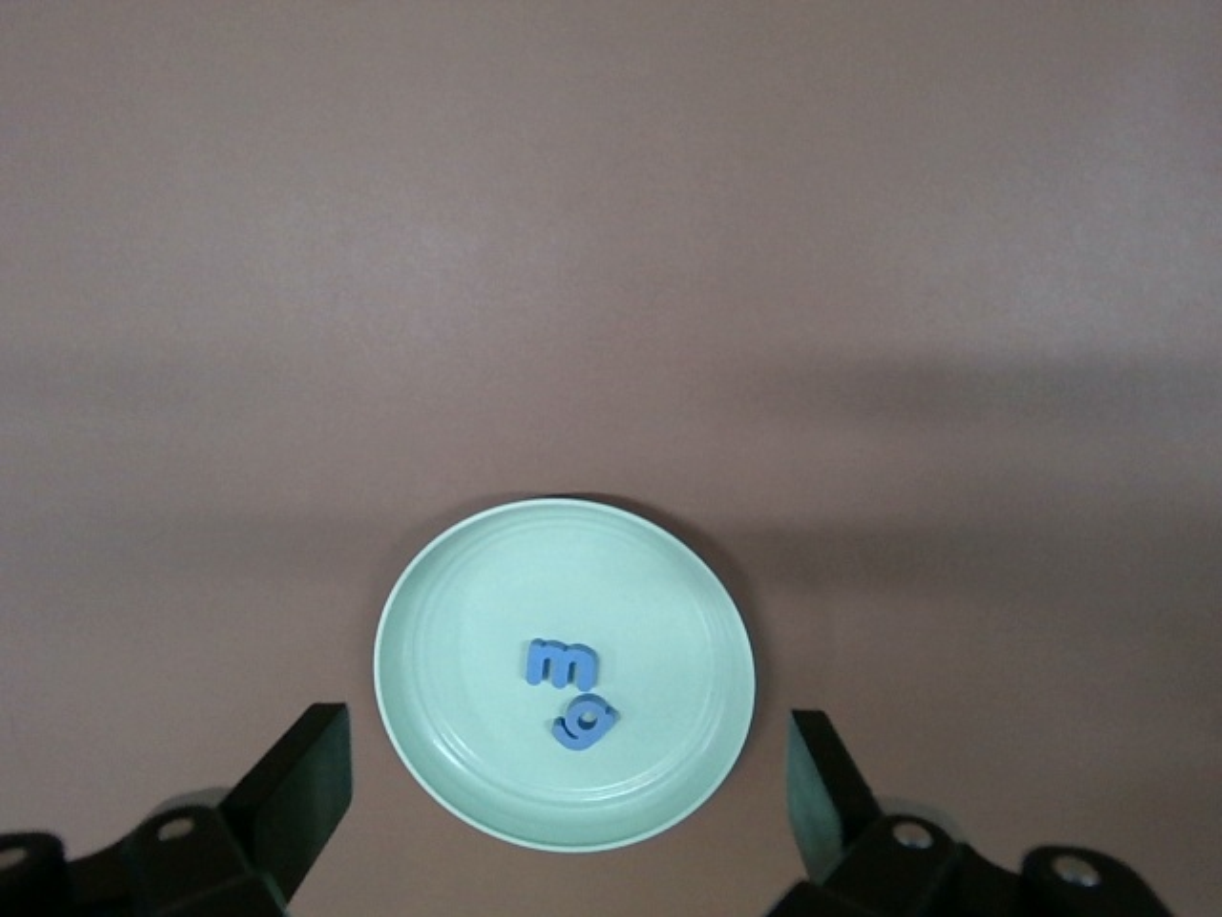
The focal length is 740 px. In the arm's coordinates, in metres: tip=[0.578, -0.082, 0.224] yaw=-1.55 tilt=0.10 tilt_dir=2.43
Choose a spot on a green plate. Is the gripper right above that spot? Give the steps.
Green plate: at (562, 572)
Where the gripper would land: (624, 521)
Offset right in the picture ≈ -0.035 m
Offset up in the picture ≈ -0.030 m
Picture right, in the arm's axes = (cos(yaw), sin(yaw)) = (cos(-1.55), sin(-1.55)) = (0.021, -1.000)
Picture up, in the arm's axes = (-sin(yaw), cos(yaw)) = (1.000, 0.021)
Move = offset right × picture right + offset up × picture up = -0.035 × (0.021, -1.000) + (-0.030) × (1.000, 0.021) = (-0.031, 0.034) m
New position = tip + move = (0.578, -0.082) + (-0.031, 0.034) = (0.547, -0.048) m
Distance to move = √((-0.031)² + 0.034²) = 0.046 m
Lined up (within 0.02 m)? 0.046 ≥ 0.02, so no
